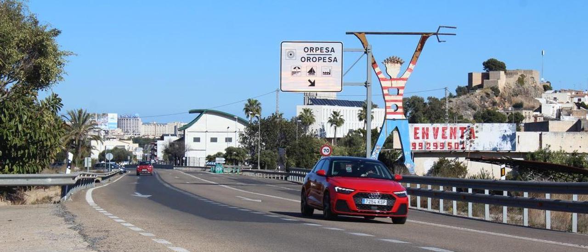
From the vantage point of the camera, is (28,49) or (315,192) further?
(28,49)

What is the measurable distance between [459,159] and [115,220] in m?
45.7

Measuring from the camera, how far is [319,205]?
16344mm

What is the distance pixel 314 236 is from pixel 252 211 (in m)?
7.13

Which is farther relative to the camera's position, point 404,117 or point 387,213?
point 404,117

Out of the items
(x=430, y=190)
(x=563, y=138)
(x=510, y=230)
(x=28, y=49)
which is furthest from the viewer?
(x=563, y=138)

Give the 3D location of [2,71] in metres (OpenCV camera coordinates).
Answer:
(-10.80, -2.04, 27.11)

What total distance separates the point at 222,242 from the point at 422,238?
3.40 metres

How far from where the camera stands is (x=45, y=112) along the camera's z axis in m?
24.7

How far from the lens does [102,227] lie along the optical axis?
13.6 meters

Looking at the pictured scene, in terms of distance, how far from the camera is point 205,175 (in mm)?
68812

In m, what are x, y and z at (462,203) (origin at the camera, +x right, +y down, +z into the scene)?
(5.12, 2.36, 22.14)

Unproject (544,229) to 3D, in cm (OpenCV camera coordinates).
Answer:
(542, 225, 1584)

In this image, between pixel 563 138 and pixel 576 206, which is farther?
pixel 563 138

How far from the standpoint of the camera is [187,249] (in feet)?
33.5

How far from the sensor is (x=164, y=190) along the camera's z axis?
110 ft

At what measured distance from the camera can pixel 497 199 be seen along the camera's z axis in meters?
18.1

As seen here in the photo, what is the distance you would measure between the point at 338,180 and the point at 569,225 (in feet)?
17.4

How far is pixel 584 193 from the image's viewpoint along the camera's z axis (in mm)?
15164

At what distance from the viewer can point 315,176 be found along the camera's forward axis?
17.0 m

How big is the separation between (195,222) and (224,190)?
1882 cm

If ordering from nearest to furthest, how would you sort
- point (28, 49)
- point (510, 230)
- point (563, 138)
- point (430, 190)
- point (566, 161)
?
point (510, 230) → point (430, 190) → point (28, 49) → point (566, 161) → point (563, 138)

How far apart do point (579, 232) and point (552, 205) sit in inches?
33.6
